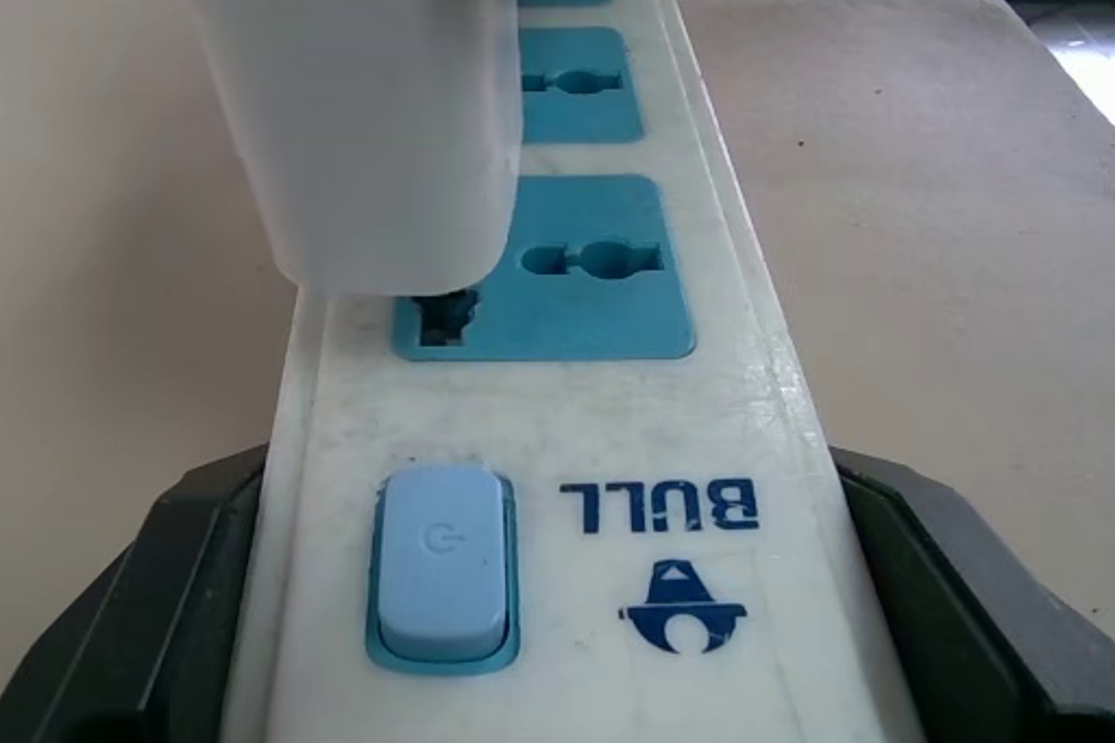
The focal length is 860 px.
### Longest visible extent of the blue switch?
1.9 centimetres.

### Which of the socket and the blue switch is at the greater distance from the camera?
The socket.

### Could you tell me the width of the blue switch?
1.3 centimetres.

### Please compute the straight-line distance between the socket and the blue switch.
3.7 centimetres.

